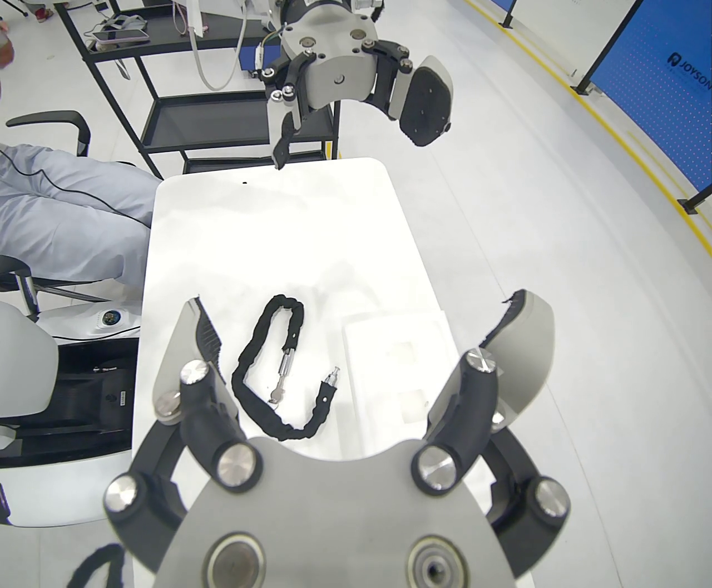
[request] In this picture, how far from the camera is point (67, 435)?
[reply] about 64.5 centimetres
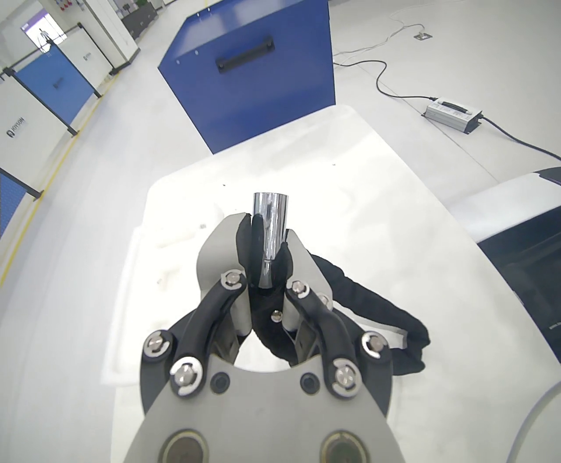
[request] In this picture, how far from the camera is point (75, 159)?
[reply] about 265.6 centimetres
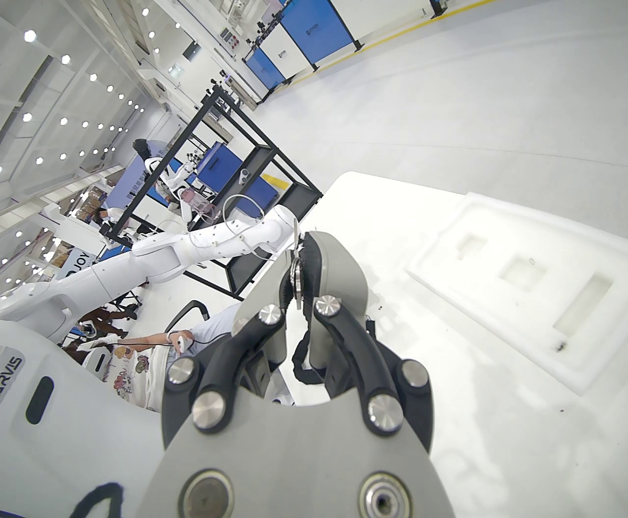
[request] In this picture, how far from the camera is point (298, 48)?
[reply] about 406.0 centimetres
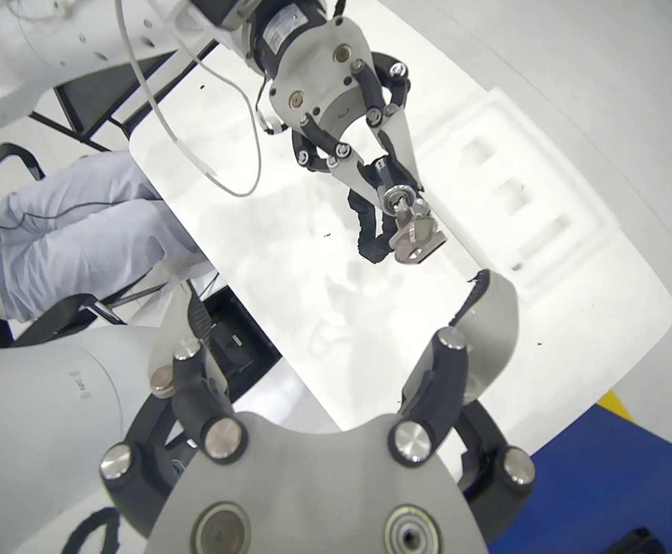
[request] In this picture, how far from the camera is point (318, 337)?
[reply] about 46.7 centimetres
